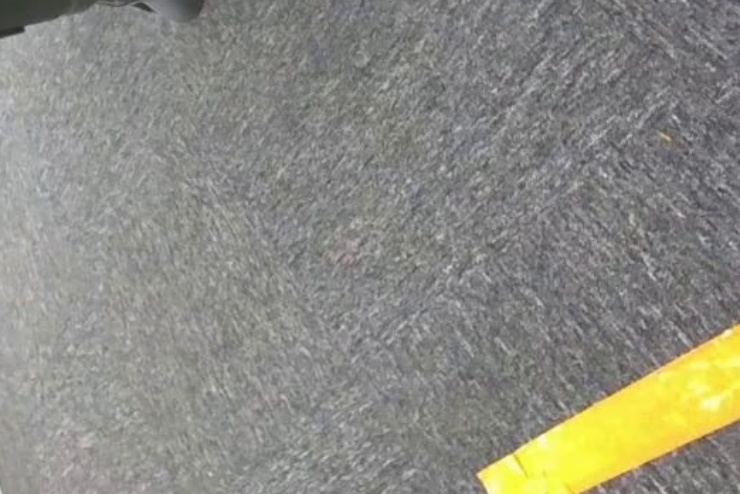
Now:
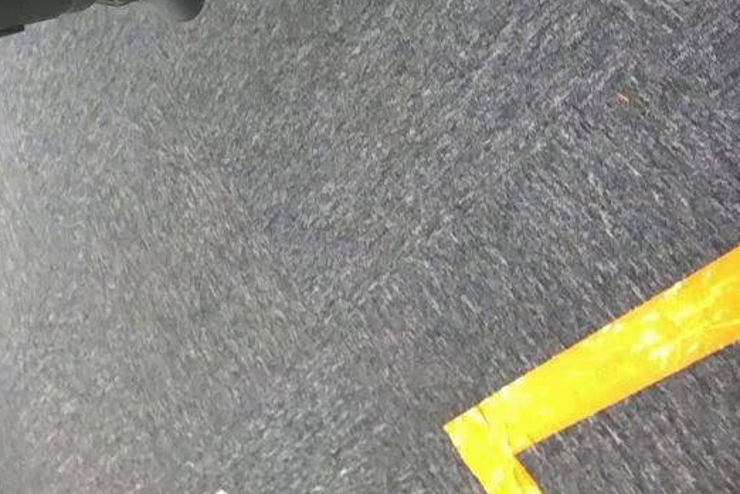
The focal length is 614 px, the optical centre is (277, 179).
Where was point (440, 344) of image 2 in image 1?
[473, 387]
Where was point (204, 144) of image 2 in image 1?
[229, 177]
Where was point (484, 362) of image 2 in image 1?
[519, 408]
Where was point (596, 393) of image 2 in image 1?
[641, 444]
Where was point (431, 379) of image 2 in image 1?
[464, 424]
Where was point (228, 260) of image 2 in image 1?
[252, 295]
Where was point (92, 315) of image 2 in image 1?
[112, 348]
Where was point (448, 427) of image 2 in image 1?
[482, 475]
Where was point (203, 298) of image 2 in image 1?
[225, 333]
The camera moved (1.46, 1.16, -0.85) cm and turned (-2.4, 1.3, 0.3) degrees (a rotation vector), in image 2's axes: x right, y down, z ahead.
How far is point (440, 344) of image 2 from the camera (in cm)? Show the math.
Match in image 1: (473, 387)
Lens distortion: small
With the camera's turn undone = (473, 387) rotated by (2.4, -1.3, -0.3) degrees = (456, 356)
Disparity in x = 456 - 440 = 16 px
Pixels from centre = 456 - 277 = 179 px
Depth = (focal length * move right - pixels from centre * move ahead) / disparity = (614 * 1.46 - 179 * (-0.85)) / 16 = (896.44 - (-152.15)) / 16 = 1048.59 / 16 = 65.5 cm
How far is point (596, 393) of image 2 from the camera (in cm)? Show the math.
Match in image 1: (641, 444)
Lens distortion: small
With the camera's turn undone = (641, 444) rotated by (2.4, -1.3, -0.3) degrees = (618, 409)
Disparity in x = 618 - 596 = 22 px
Pixels from centre = 618 - 277 = 341 px
Depth = (focal length * move right - pixels from centre * move ahead) / disparity = (614 * 1.46 - 341 * (-0.85)) / 22 = (896.44 - (-289.85)) / 22 = 1186.29 / 22 = 53.9 cm
